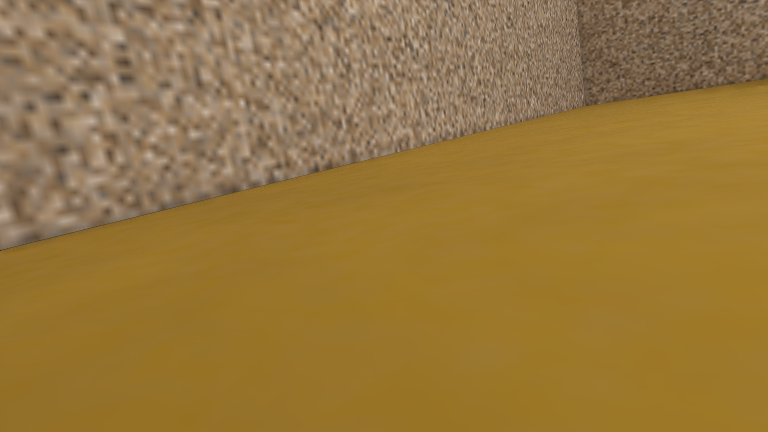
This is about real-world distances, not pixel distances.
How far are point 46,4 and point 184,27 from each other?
30.4 centimetres

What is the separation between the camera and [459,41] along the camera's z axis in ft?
8.007

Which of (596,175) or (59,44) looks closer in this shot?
(596,175)

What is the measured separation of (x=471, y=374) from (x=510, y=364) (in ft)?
0.059

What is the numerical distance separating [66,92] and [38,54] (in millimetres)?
82

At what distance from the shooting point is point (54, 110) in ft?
3.179

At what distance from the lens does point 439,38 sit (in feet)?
7.453

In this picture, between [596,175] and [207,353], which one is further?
[596,175]

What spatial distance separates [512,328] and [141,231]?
0.771 m

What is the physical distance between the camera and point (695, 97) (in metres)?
2.533

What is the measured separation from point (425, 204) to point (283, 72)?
39.36 inches

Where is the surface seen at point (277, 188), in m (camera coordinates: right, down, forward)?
(-0.274, -0.071, 1.234)

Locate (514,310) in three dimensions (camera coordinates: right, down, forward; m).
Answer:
(0.072, 0.052, 0.263)

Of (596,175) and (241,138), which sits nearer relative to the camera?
(596,175)

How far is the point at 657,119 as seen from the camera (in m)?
1.454

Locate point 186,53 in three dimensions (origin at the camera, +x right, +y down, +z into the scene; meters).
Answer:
(-0.498, -0.410, 1.208)

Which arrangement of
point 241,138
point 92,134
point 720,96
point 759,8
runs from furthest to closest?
point 759,8, point 720,96, point 241,138, point 92,134

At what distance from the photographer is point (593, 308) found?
25.0cm

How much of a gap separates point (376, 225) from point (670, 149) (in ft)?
1.763

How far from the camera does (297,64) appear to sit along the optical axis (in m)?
1.519

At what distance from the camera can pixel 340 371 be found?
22.7cm

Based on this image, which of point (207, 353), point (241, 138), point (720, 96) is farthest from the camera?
point (720, 96)

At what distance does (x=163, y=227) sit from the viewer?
0.843m
